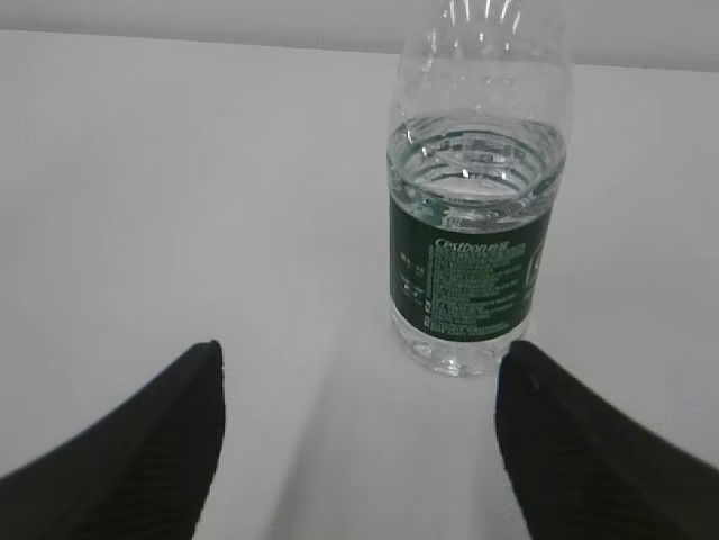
depth of the spot at pixel 239,317: 25.8 cm
the spot at pixel 324,309 range from camera: 26.0 cm
the spot at pixel 642,285 observed depth: 26.3 cm
